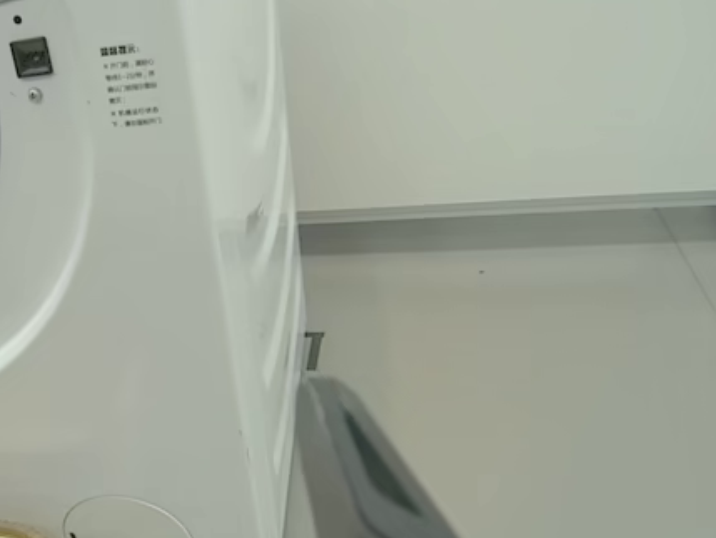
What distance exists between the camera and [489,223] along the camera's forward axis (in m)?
1.21

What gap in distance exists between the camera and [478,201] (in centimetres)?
109.5

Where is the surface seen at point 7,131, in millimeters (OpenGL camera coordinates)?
(-193, 80, -439)

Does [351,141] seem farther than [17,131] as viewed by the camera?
Yes

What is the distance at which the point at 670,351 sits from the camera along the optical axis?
3.084 ft

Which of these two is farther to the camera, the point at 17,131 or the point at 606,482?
the point at 606,482

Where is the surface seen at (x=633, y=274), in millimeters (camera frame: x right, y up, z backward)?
(299, -9, -1079)

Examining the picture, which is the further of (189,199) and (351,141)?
(351,141)

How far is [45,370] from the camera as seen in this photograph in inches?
19.78

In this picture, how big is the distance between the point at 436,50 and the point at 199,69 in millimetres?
605

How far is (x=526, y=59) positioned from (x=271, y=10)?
0.37 m

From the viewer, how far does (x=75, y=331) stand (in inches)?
19.17

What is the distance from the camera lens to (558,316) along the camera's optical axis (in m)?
1.01

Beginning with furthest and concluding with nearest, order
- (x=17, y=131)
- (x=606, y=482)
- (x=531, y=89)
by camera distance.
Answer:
1. (x=531, y=89)
2. (x=606, y=482)
3. (x=17, y=131)

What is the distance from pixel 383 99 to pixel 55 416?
61.5 centimetres

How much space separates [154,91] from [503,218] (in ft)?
2.79

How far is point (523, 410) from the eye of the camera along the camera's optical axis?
0.86m

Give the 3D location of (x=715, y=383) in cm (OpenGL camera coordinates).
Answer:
(32.0, -10.9, -89.5)

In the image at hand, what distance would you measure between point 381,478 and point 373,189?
3.265ft

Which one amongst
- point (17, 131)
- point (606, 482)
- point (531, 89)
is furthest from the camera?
point (531, 89)

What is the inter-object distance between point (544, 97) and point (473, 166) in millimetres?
105

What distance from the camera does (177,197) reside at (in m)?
0.44

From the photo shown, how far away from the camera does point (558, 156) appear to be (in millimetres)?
1062
